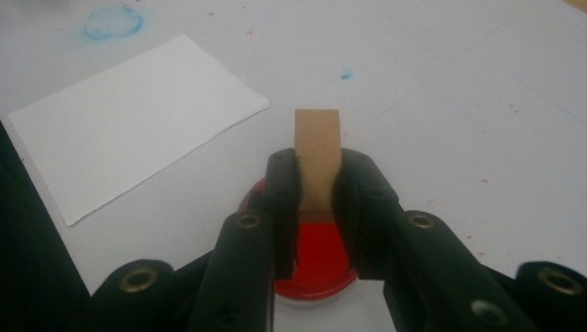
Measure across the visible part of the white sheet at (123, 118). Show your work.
Physical size ≈ 14.8 cm
Edge pixels: (33, 173), (217, 62)
Size in pixels = sqrt((217 - 33)^2 + (173 - 62)^2) = 215 px
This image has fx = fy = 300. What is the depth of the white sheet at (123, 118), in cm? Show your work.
Depth = focal length * physical size / size in pixels = 300 * 14.8 / 215 = 20.7 cm
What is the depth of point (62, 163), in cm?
19.4
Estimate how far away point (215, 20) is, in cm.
27.3
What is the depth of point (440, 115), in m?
0.23
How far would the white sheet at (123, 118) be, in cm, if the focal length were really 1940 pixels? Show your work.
Depth = focal length * physical size / size in pixels = 1940 * 14.8 / 215 = 133.5 cm
